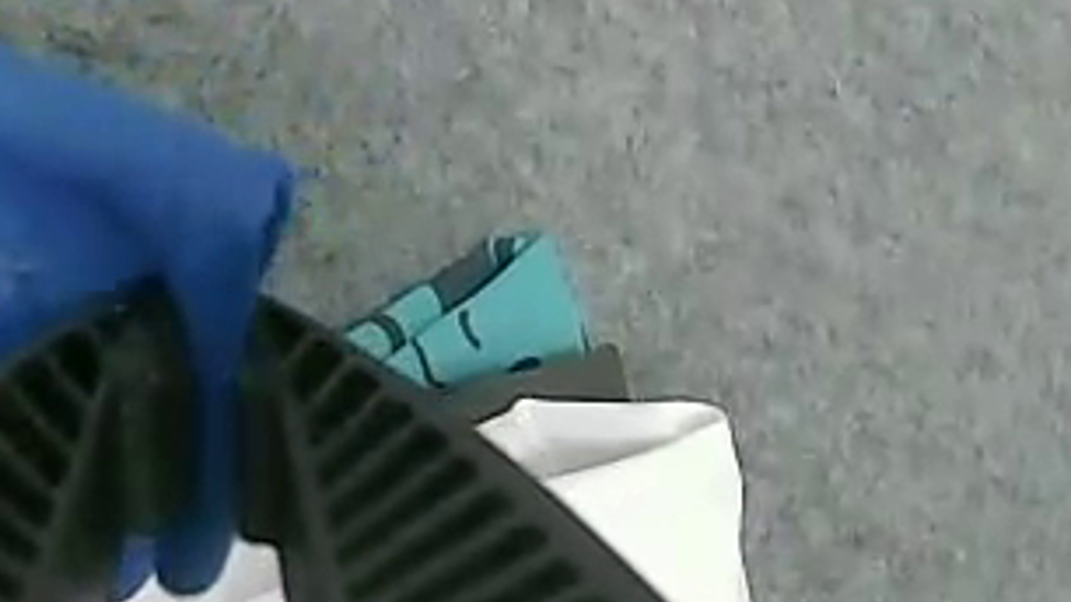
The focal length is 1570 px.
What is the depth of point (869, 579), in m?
0.456
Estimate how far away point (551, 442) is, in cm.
35.7
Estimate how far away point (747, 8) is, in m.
0.465
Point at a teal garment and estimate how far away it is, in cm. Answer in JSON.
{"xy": [498, 313], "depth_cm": 37.9}
